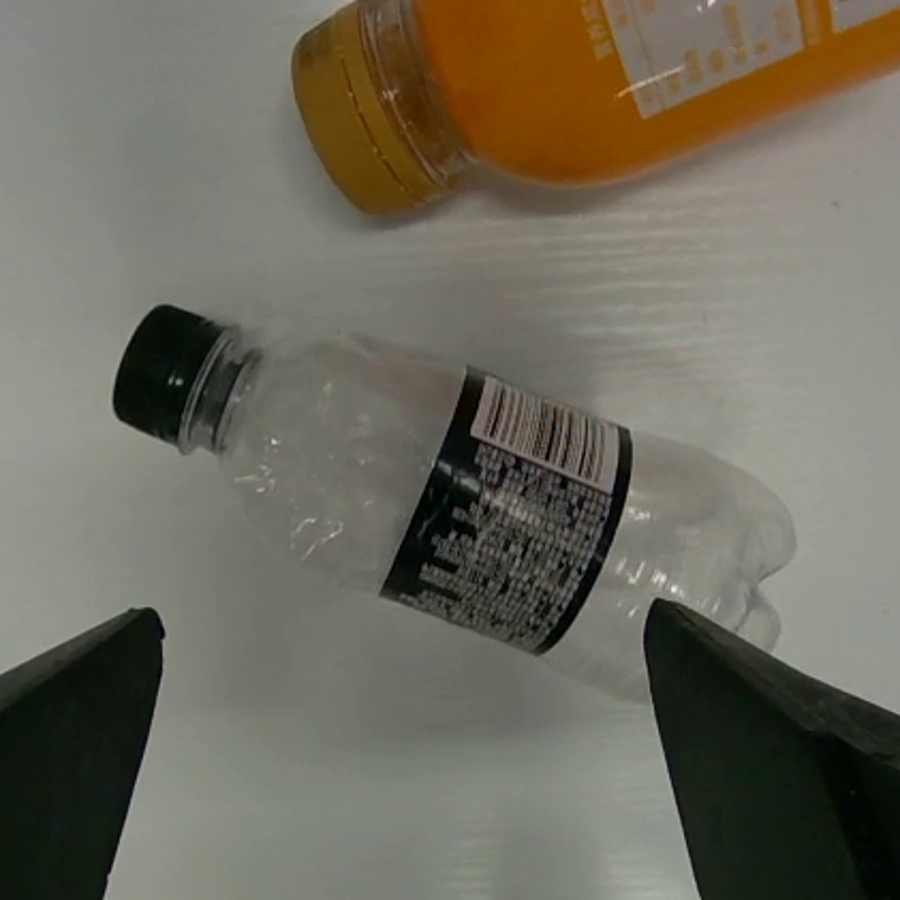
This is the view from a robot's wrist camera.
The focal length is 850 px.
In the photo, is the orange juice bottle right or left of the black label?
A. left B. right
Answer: B.
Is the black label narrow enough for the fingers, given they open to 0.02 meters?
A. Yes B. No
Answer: B.
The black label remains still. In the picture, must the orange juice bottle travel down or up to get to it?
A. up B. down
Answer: B.
